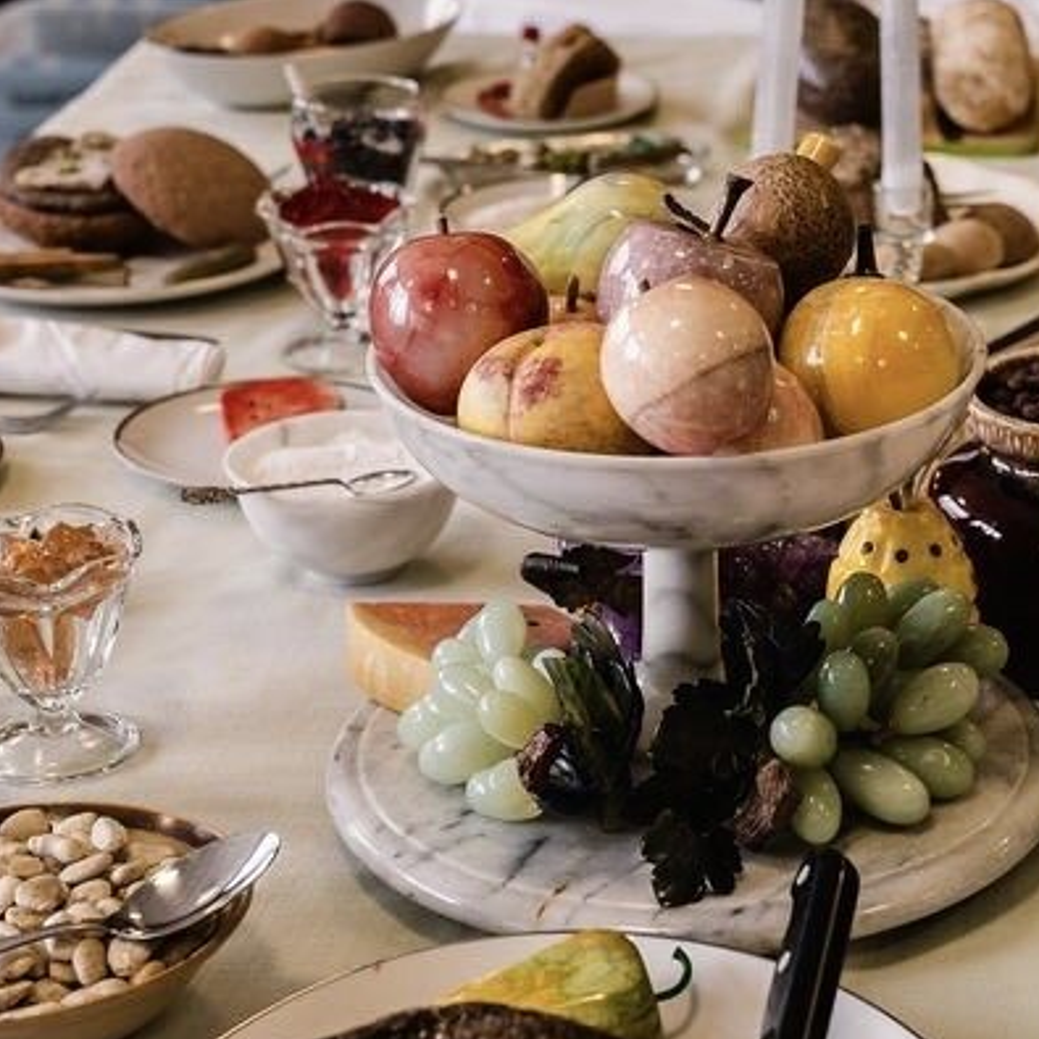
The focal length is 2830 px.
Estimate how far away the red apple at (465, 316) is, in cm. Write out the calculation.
Endpoints: (380, 373), (511, 244)
Actual size ~ 7.8 cm
Size in the image = sqrt((511 - 380)**2 + (373 - 244)**2) = 184 px
Depth = focal length * actual size / size in the image = 2830 * 7.8 / 184 = 120.0 cm
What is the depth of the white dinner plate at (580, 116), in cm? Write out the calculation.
Endpoints: (439, 106), (658, 103)
Actual size ~ 19.5 cm
Size in the image = sqrt((658 - 439)**2 + (106 - 103)**2) = 219 px
Depth = focal length * actual size / size in the image = 2830 * 19.5 / 219 = 252.0 cm
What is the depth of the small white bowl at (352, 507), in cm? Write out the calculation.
Endpoints: (236, 497), (454, 497)
Actual size ~ 12.1 cm
Size in the image = 454 - 236 = 218 px
Depth = focal length * actual size / size in the image = 2830 * 12.1 / 218 = 157.1 cm
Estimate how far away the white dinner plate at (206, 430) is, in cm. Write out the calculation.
Endpoints: (117, 457), (355, 398)
Actual size ~ 15.4 cm
Size in the image = sqrt((355 - 117)**2 + (457 - 398)**2) = 245 px
Depth = focal length * actual size / size in the image = 2830 * 15.4 / 245 = 177.9 cm
